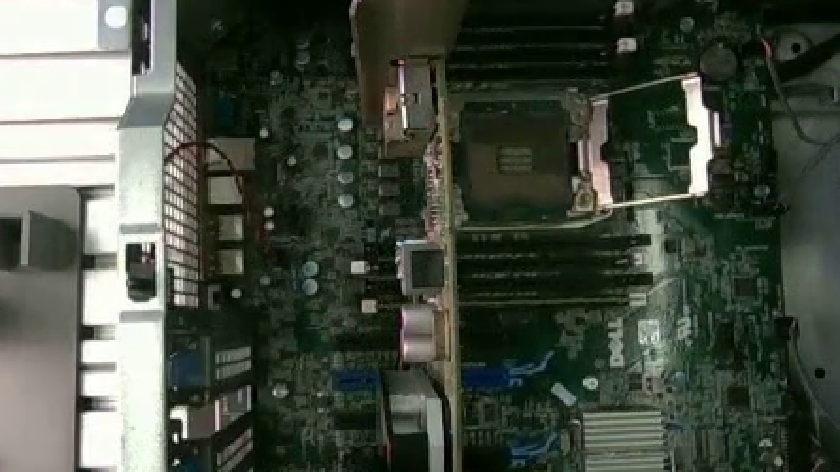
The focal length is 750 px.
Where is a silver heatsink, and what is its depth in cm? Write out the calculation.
Position in the image: (621, 438)
Opposite edges: (585, 455), (665, 450)
Size in the image = sqrt((665 - 585)^2 + (455 - 450)^2) = 80 px
Physical size: about 4.1 cm
Depth = focal length * physical size / size in the image = 750 * 4.1 / 80 = 38.4 cm
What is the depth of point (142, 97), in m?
0.269
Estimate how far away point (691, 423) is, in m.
0.393
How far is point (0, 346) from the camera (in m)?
0.412
